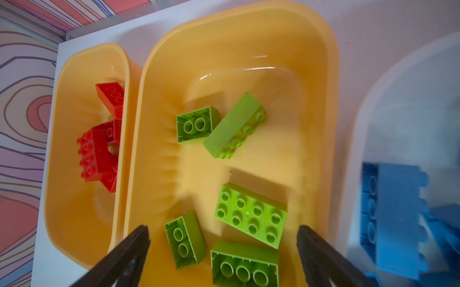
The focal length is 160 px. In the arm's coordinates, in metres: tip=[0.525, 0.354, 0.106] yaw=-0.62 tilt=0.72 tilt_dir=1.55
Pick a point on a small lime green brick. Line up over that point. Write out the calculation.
Small lime green brick: pixel (186, 241)
Where the gripper would land: (249, 207)
Offset right in the picture ~ -0.074 m
Offset up in the picture ~ -0.043 m
Picture right, in the arm's axes = (cos(yaw), sin(yaw)) = (cos(-0.62), sin(-0.62)) = (0.814, -0.581)
Picture up, in the arm's axes = (-sin(yaw), cos(yaw)) = (0.581, 0.814)
Move = offset right * picture right + offset up * picture up = -0.074 * (0.814, -0.581) + (-0.043) * (0.581, 0.814) = (-0.085, 0.008) m
Goal = tip + move = (0.525, 0.354) + (-0.085, 0.008) = (0.440, 0.362) m
Length of the move = sqrt((-0.085)**2 + 0.008**2) = 0.085 m
Lined up already (within 0.02 m)? 0.085 >= 0.02, so no
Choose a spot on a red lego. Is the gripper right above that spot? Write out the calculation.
Red lego: pixel (111, 92)
Where the gripper would land: (249, 207)
Offset right in the picture ~ -0.205 m
Offset up in the picture ~ 0.139 m
Picture right, in the arm's axes = (cos(yaw), sin(yaw)) = (cos(-0.62), sin(-0.62)) = (0.814, -0.581)
Picture up, in the arm's axes = (-sin(yaw), cos(yaw)) = (0.581, 0.814)
Move = offset right * picture right + offset up * picture up = -0.205 * (0.814, -0.581) + 0.139 * (0.581, 0.814) = (-0.086, 0.232) m
Goal = tip + move = (0.525, 0.354) + (-0.086, 0.232) = (0.439, 0.586) m
Length of the move = sqrt((-0.086)**2 + 0.232**2) = 0.247 m
Lined up (within 0.02 m)? 0.247 >= 0.02, so no
